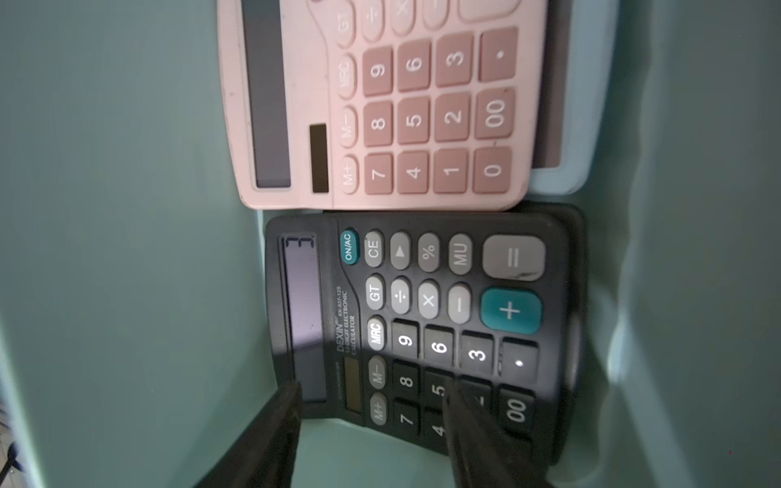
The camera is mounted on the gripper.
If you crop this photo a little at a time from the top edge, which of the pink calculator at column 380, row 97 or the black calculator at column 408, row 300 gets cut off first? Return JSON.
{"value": "the pink calculator"}
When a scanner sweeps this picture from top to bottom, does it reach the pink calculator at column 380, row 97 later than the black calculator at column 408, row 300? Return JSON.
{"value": "no"}
